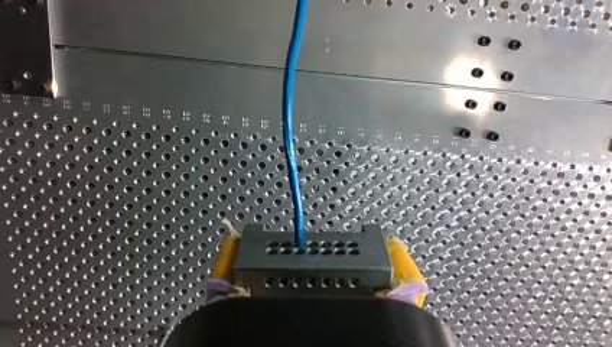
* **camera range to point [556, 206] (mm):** 478
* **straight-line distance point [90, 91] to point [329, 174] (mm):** 256
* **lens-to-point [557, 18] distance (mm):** 417
